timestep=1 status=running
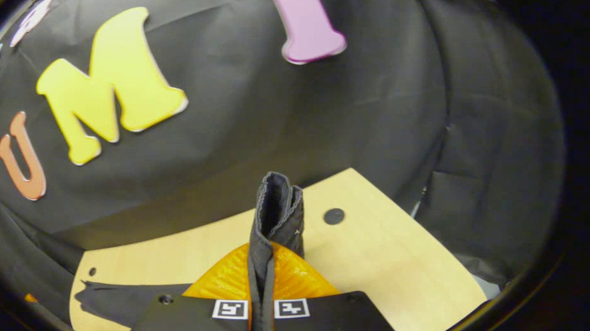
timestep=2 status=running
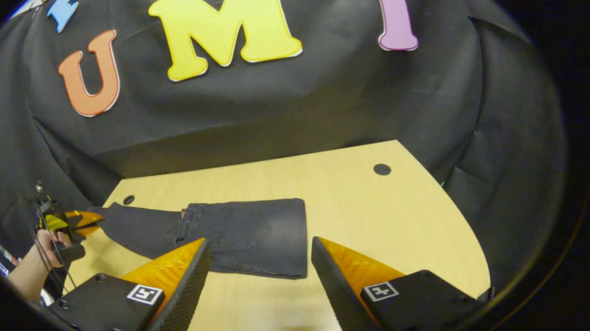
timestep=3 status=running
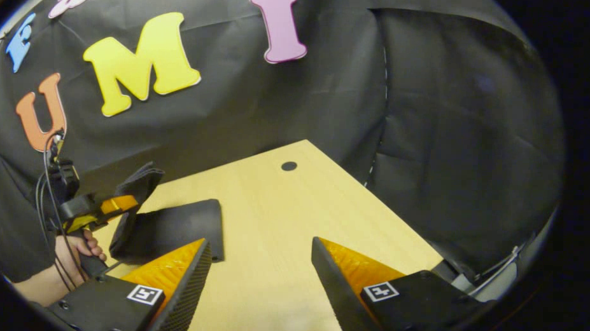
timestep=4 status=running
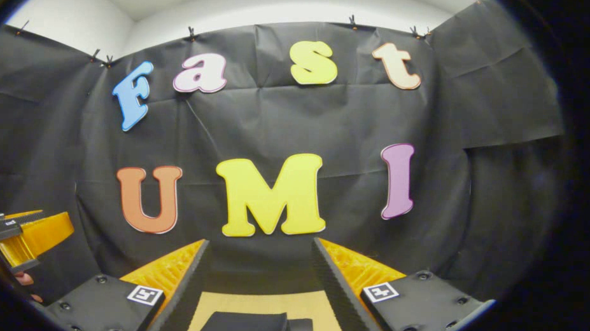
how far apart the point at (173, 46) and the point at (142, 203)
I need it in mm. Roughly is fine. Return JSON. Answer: {"estimate_mm": 913}
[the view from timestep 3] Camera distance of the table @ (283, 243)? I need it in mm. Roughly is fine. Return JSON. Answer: {"estimate_mm": 438}
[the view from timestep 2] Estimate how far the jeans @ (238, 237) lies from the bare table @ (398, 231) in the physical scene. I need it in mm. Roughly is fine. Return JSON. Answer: {"estimate_mm": 361}
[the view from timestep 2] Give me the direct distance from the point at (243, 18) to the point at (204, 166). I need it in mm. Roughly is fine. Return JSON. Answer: {"estimate_mm": 558}
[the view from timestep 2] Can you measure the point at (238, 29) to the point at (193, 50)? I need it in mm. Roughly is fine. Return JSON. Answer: {"estimate_mm": 135}
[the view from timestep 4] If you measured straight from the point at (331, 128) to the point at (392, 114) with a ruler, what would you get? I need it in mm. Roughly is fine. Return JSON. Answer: {"estimate_mm": 301}
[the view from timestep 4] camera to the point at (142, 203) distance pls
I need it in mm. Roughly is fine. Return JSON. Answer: {"estimate_mm": 624}
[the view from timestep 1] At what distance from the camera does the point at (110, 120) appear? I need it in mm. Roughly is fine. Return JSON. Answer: {"estimate_mm": 298}
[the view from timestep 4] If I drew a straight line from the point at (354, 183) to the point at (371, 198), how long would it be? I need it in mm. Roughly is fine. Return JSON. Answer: {"estimate_mm": 95}
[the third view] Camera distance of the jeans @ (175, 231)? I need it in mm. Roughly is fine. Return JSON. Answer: {"estimate_mm": 446}
